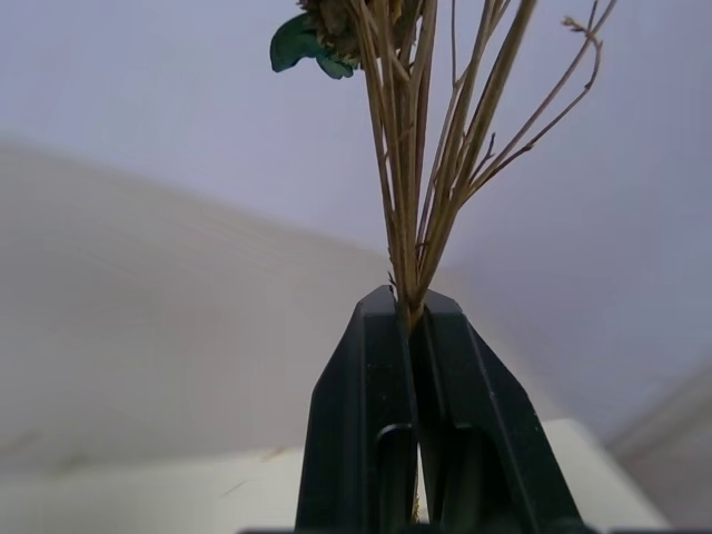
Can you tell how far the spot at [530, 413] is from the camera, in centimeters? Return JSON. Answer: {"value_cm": 6.5}
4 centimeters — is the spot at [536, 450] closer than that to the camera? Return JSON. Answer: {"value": false}
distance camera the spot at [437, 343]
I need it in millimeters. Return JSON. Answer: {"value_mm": 72}
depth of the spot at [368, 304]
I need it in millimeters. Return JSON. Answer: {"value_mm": 80}
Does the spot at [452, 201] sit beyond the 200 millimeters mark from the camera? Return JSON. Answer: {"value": false}
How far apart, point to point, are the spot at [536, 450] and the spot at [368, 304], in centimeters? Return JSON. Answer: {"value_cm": 3.5}
